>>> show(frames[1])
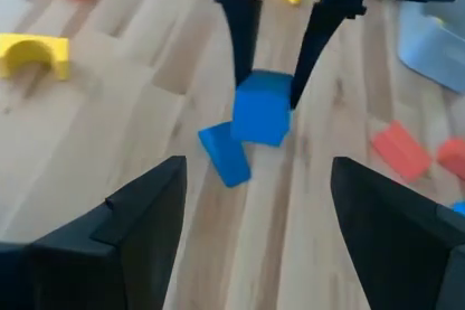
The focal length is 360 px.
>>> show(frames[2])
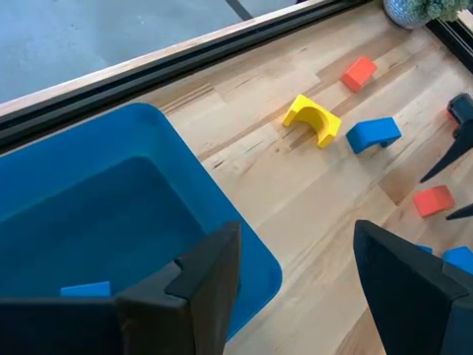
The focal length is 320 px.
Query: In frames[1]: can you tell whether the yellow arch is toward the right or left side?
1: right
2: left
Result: 2: left
